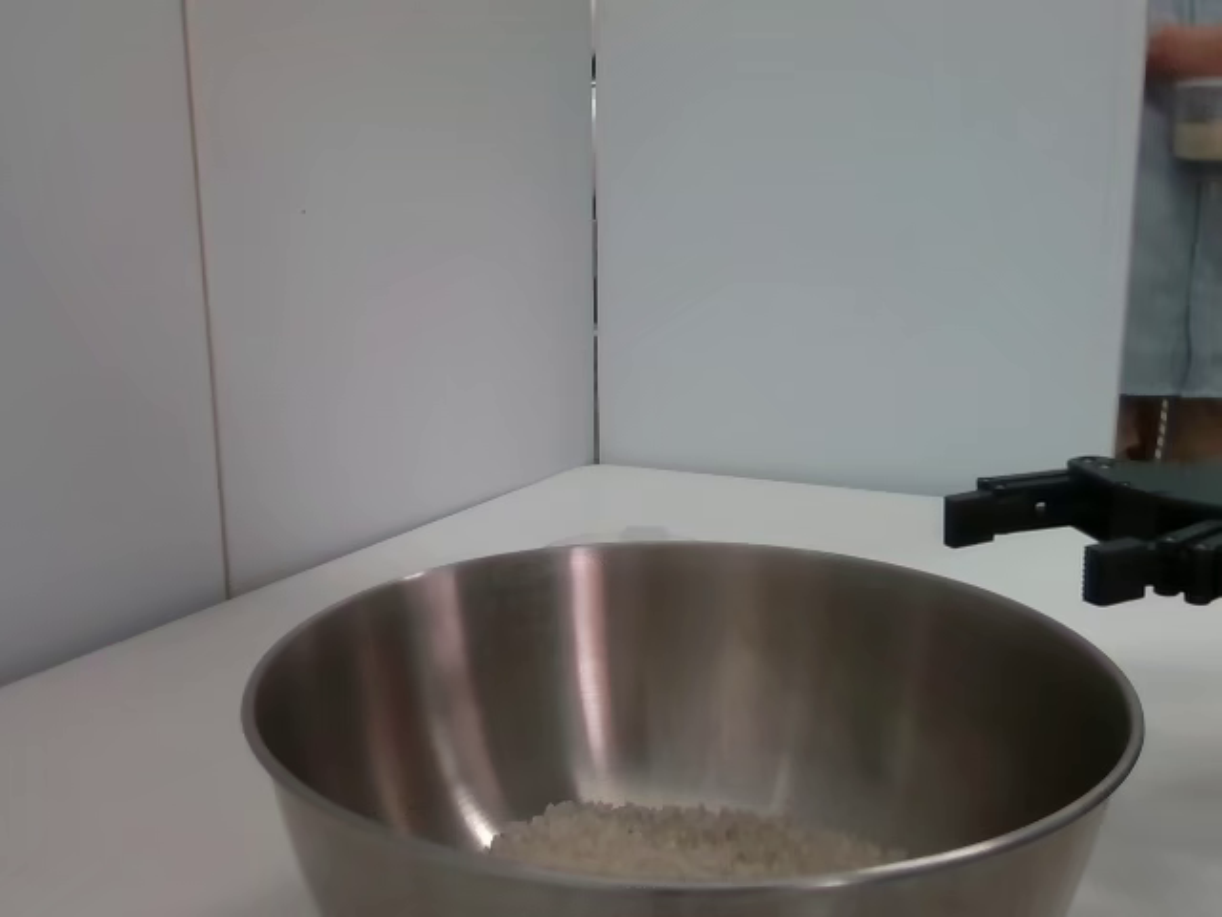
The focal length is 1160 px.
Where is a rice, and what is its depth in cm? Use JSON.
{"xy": [688, 841], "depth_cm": 38.1}
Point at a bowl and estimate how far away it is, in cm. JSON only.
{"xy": [631, 669], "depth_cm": 41.1}
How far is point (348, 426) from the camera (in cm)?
70.9
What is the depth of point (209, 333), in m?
0.610
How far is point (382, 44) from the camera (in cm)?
69.7
